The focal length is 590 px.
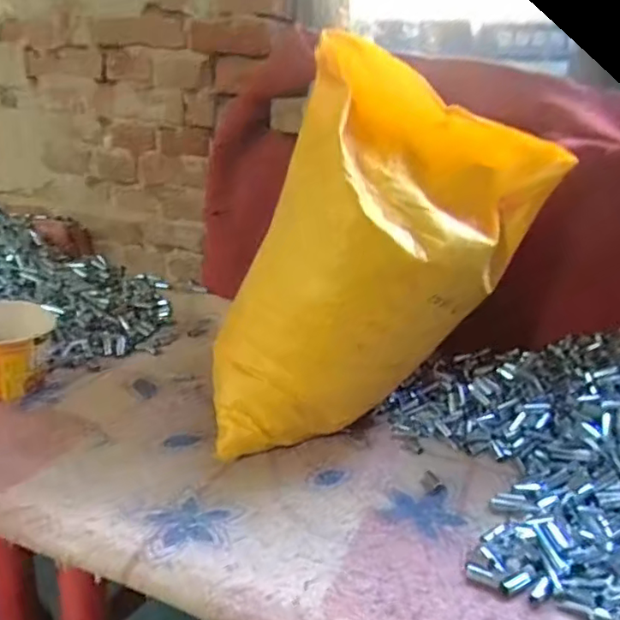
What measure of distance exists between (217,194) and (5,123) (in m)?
0.539

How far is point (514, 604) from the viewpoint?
560mm

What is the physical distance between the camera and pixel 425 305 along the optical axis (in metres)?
0.744

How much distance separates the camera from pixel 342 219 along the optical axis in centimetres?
70.4

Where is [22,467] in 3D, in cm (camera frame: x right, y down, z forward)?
(-35.5, 19.5, 72.3)

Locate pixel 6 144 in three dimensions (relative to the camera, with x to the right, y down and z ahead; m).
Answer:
(-0.663, -0.362, 1.279)

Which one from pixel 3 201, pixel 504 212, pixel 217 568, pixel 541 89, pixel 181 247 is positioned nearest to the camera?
pixel 217 568

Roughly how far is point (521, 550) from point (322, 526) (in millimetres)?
213

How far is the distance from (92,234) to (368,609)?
39.69 inches

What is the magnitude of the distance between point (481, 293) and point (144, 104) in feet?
2.455

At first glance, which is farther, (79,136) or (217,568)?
(79,136)

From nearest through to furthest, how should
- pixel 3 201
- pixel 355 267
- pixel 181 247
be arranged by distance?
pixel 355 267, pixel 181 247, pixel 3 201

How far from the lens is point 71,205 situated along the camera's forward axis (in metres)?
1.270

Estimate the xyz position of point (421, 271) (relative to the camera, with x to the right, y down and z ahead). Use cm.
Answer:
(13.5, -4.6, 70.8)

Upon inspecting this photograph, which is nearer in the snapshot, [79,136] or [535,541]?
[535,541]

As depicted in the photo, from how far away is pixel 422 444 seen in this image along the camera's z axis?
0.821 metres

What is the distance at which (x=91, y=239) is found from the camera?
4.222 ft

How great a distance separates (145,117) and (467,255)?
724 millimetres

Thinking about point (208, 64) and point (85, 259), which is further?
point (85, 259)

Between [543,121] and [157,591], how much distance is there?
0.931 metres

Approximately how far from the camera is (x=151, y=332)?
1091 mm

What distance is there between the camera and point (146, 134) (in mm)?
1147

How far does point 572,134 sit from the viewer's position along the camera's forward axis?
0.962m
